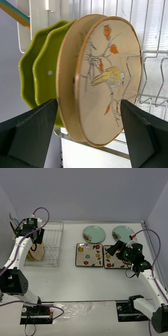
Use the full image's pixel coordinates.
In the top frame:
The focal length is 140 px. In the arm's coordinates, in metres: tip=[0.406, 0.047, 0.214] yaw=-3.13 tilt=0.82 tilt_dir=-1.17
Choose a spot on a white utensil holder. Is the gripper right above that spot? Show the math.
White utensil holder: at (36, 21)
Spot straight below the gripper: (108, 91)
Offset right in the image ≈ -0.123 m
Offset up in the image ≈ 0.113 m
Image right, in the arm's axes = (cos(yaw), sin(yaw)) = (cos(-3.13), sin(-3.13)) = (-1.000, -0.012)
Image up, in the arm's axes = (-sin(yaw), cos(yaw)) = (0.012, -1.000)
Move = offset right * image right + offset up * image up = -0.123 * (-1.000, -0.012) + 0.113 * (0.012, -1.000) = (0.124, -0.112) m
New position = tip + move = (0.406, 0.047) + (0.124, -0.112) = (0.530, -0.065) m
Length of the move = sqrt(0.124^2 + (-0.112)^2) = 0.167 m
Lined up (within 0.02 m)? 0.167 >= 0.02, so no
